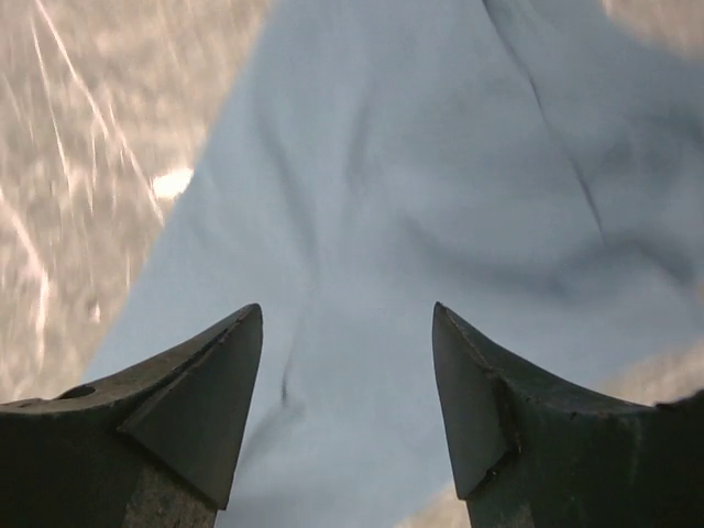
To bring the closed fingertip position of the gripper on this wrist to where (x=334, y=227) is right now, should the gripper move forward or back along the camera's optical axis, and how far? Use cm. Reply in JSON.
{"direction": "forward", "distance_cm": 11.2}

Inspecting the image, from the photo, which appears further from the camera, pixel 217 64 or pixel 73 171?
pixel 73 171

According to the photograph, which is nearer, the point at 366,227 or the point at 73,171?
the point at 366,227

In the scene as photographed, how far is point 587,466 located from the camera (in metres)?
0.052

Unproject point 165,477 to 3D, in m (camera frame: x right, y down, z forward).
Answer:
(-0.035, 0.039, 0.077)

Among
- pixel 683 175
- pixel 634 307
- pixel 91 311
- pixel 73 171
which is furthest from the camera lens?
pixel 91 311

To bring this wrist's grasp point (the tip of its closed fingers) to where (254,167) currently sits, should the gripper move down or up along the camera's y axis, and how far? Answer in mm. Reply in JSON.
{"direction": "up", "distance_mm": 75}

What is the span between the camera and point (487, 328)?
0.867 ft

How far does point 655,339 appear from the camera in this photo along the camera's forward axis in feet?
0.818

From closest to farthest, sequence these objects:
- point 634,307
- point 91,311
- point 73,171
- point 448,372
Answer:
point 448,372, point 634,307, point 73,171, point 91,311

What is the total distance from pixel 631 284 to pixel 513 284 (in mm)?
65

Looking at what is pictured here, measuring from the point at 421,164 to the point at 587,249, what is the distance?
10.4 cm

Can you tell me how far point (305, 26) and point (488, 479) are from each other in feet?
0.756

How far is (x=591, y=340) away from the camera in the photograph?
10.06 inches

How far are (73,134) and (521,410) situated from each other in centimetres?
31.0

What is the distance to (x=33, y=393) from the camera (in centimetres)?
34.4

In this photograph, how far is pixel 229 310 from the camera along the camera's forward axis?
291 millimetres

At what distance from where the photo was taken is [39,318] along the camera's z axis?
0.320 metres

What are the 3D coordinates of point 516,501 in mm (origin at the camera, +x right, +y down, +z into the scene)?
(26, 40, 71)

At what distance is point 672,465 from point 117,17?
309mm

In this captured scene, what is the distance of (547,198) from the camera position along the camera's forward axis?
0.775ft

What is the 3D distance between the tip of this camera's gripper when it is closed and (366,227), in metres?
0.116

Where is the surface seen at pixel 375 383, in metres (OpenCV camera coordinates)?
(0.010, 0.081, 0.289)

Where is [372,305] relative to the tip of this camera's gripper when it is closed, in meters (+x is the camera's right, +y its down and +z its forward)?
(0.013, 0.009, 0.123)

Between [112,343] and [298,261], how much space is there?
162mm

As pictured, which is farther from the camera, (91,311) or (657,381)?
(91,311)

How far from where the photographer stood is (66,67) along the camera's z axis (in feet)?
0.849
